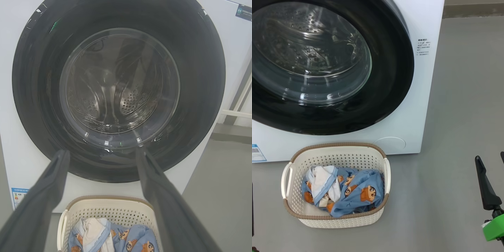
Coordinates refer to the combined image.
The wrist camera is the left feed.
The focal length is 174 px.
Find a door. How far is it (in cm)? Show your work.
Pixel: (198, 87)
Opposite edges: (12, 91), (223, 91)
Span in the image = 223 - 12 = 211 px
Real span ~ 47.7 cm
Distance = focal length * real span / span in the image = 174 * 47.7 / 211 = 39.3 cm
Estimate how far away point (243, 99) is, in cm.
146.2
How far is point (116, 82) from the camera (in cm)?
45.5
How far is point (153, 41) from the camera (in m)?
0.370
